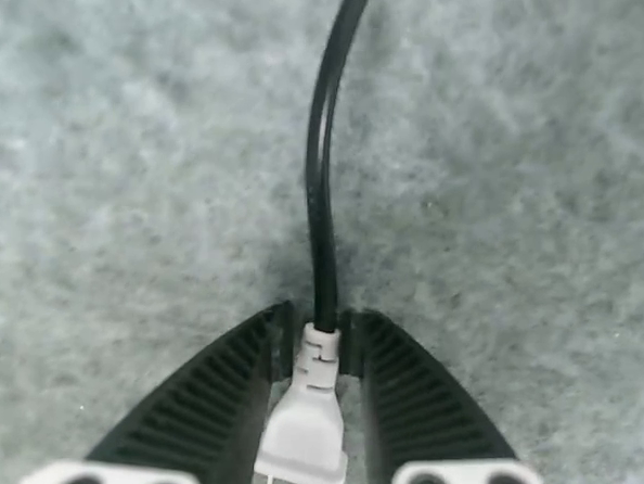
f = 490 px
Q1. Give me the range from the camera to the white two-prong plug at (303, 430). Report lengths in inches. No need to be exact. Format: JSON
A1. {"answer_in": 5}

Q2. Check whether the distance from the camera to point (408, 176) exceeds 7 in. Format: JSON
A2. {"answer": false}

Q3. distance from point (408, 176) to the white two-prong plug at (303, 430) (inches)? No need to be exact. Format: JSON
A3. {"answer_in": 3}

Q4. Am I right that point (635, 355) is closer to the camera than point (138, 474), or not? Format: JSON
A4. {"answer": false}

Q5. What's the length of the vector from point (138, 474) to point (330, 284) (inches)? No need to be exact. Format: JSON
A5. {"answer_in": 2}

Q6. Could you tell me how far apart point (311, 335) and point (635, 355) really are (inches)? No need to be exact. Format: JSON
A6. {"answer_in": 3}

